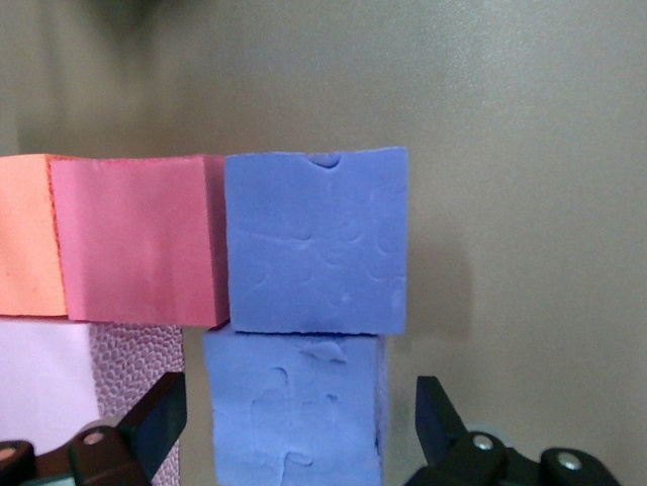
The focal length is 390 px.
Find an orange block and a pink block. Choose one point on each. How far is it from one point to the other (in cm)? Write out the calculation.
Orange block: pixel (30, 263), depth ≈ 14.4 cm
Pink block: pixel (140, 222), depth ≈ 13.5 cm
Offset in the image plane ≈ 4.8 cm
Depth offset = 14.4 - 13.5 = 0.9 cm
Straight-line distance = √(offset in the image plane² + depth offset²) = √(4.8² + 0.9²) = 4.9 cm
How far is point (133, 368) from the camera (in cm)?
16.8
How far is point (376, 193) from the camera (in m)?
0.119
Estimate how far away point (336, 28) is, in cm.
17.1
